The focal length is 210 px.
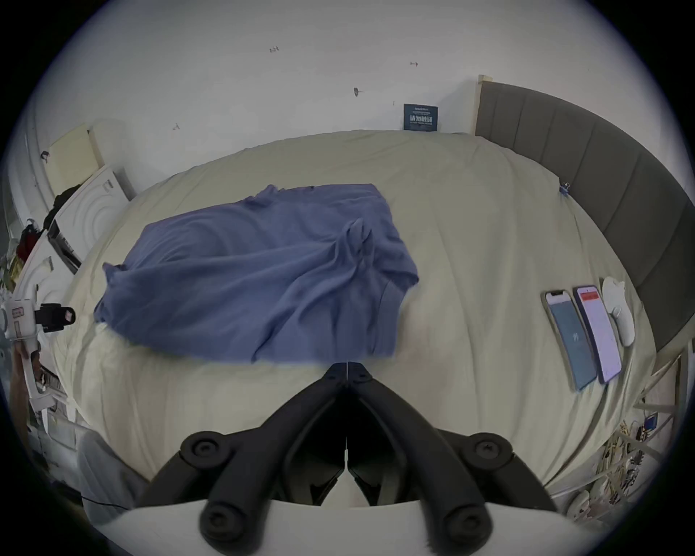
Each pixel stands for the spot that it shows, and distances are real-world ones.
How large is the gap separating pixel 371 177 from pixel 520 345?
1.271 feet

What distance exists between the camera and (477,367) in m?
0.161

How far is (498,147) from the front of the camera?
1.726 feet

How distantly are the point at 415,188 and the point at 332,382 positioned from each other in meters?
0.369

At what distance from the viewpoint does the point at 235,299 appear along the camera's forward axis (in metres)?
0.207

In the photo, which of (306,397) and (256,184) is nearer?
(306,397)

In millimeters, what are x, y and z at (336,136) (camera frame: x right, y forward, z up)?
(-42, 659, 536)

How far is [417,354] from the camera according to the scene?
17.8cm

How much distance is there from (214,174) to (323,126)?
1.846 feet

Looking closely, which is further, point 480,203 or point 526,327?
point 480,203

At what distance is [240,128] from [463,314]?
46.15 inches

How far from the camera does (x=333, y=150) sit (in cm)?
53.2

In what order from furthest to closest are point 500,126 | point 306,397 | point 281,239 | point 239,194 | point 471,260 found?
1. point 500,126
2. point 239,194
3. point 281,239
4. point 471,260
5. point 306,397

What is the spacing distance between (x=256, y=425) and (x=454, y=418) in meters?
0.179

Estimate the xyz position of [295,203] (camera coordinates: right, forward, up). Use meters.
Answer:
(-0.090, 0.329, 0.127)

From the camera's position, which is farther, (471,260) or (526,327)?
(471,260)

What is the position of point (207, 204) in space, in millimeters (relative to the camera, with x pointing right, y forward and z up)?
(-343, 407, 181)

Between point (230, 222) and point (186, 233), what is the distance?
0.361 ft

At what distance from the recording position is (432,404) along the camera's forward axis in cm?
14.8

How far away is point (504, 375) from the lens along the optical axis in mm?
149

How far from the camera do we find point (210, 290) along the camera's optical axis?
20.9cm

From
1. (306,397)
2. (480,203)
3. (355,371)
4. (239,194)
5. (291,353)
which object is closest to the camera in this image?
(306,397)

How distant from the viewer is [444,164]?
426 millimetres
